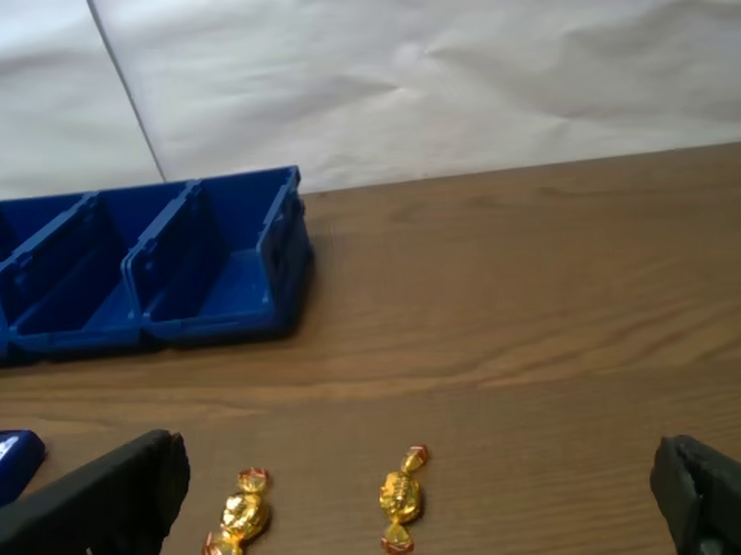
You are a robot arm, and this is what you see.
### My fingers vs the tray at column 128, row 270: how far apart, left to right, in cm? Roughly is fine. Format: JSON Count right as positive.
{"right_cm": -21}

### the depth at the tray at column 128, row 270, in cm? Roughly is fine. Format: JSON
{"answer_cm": 35}

